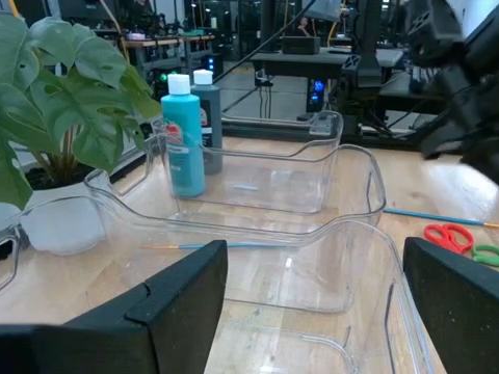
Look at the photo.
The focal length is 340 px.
Query: Someone behind the camera is looking at the light blue bottle seen at (181, 108). Which way should they turn their head to see the plant, right or left?
Result: left
Query: If arms enter from the left and right edges of the photo and the nearer arm always does the grasp, should the left arm take the plant?
Result: yes
